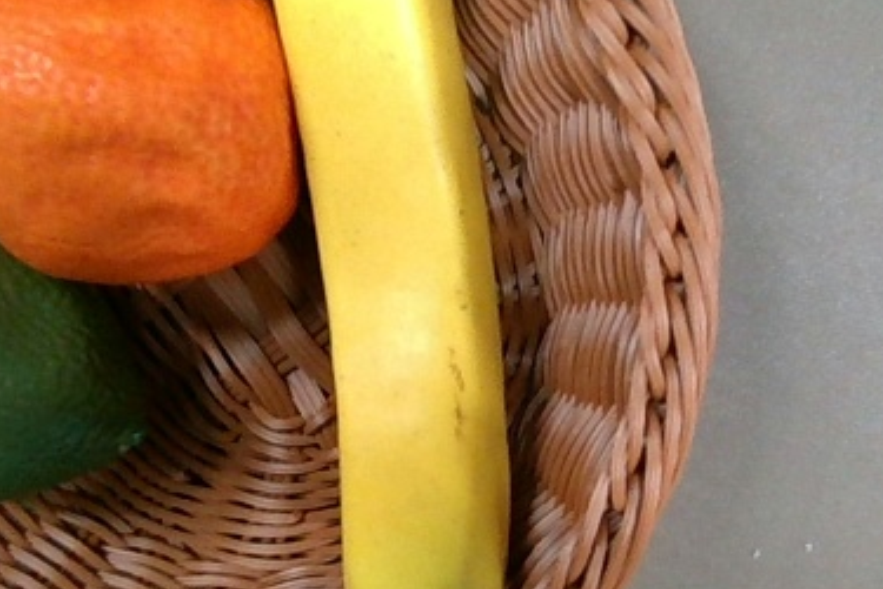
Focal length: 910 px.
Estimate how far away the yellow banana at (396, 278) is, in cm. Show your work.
Real size ≈ 3.6 cm
Endpoints: (325, 287), (493, 268)
Apparent size = sqrt((493 - 325)^2 + (287 - 268)^2) = 169 px
Distance = focal length * real size / apparent size = 910 * 3.6 / 169 = 19.4 cm
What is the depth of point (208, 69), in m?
0.174
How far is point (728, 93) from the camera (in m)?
0.234
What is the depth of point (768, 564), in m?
0.250
